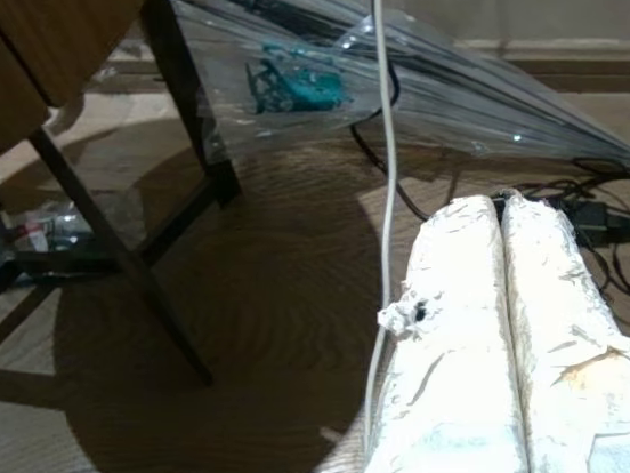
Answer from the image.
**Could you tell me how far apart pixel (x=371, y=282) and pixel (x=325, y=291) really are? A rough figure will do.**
5 cm

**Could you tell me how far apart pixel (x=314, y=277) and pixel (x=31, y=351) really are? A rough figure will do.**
30 cm

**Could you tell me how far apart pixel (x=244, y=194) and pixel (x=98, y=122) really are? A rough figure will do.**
22 cm

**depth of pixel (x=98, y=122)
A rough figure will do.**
99 cm

